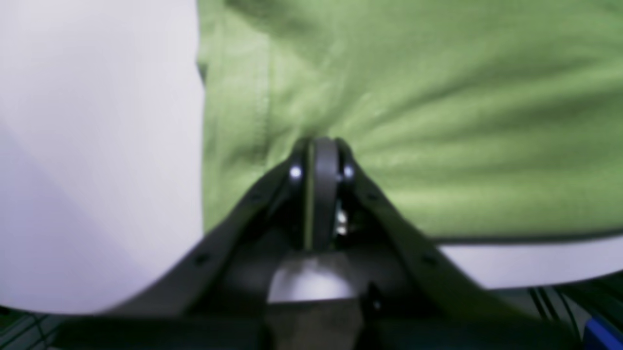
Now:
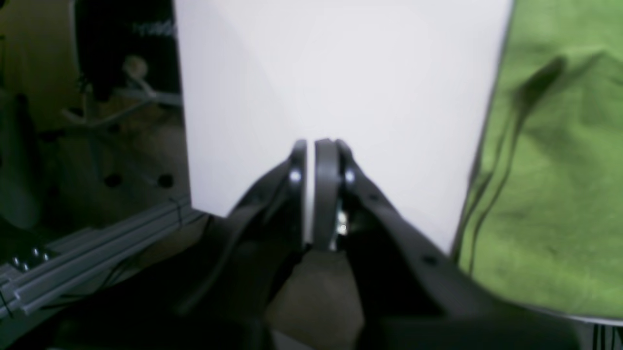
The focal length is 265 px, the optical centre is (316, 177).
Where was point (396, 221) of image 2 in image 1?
on the gripper
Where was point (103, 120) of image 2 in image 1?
out of view
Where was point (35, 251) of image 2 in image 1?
out of view
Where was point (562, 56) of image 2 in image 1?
out of view
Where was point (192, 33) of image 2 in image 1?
out of view
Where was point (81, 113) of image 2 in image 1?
out of view
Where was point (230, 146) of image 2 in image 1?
out of view
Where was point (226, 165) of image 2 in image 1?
out of view
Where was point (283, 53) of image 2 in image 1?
out of view
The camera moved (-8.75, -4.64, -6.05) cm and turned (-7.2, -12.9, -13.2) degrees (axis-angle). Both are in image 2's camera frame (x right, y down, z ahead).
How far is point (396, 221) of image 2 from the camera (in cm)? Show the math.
Match in image 1: it moves with the camera, so can't triangulate
Depth by eye ≈ 7.7 cm
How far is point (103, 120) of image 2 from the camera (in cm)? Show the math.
Match in image 1: out of view, so can't triangulate
Depth by eye ≈ 132.1 cm
